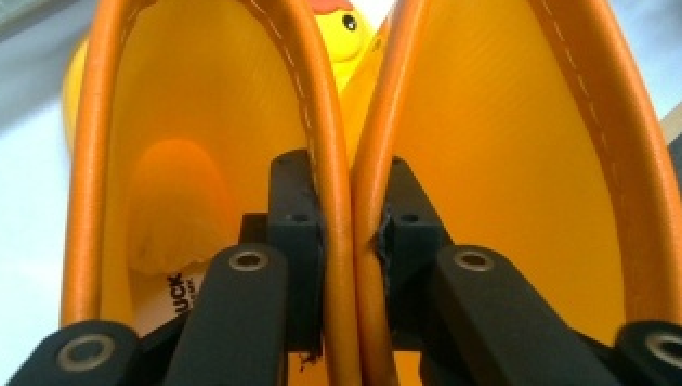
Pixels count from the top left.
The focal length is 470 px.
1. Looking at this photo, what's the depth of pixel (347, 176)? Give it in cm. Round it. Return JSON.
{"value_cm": 10}
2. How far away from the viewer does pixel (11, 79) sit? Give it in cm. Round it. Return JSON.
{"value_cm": 23}
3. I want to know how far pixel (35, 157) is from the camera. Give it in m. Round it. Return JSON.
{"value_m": 0.23}
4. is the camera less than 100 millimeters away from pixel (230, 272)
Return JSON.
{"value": true}
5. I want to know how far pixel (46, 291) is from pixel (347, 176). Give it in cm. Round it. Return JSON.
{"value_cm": 20}
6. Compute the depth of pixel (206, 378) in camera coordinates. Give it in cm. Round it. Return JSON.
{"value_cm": 5}
